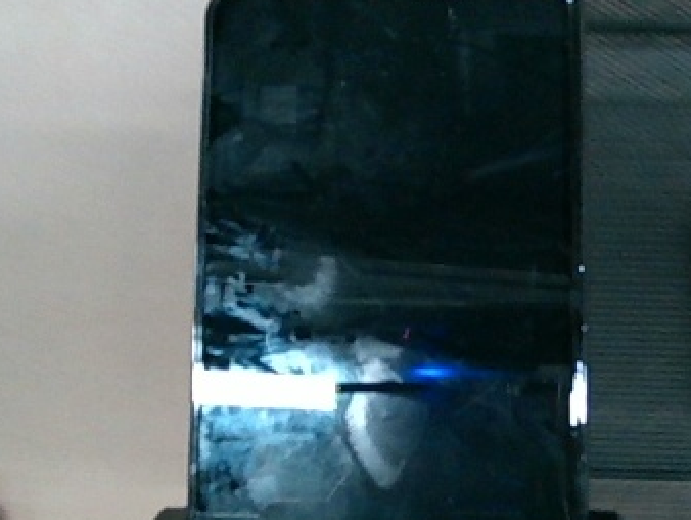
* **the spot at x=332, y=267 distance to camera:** 14.4 cm.
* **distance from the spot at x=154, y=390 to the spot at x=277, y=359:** 31.8 cm.
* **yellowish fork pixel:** Not found.
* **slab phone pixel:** x=391, y=275
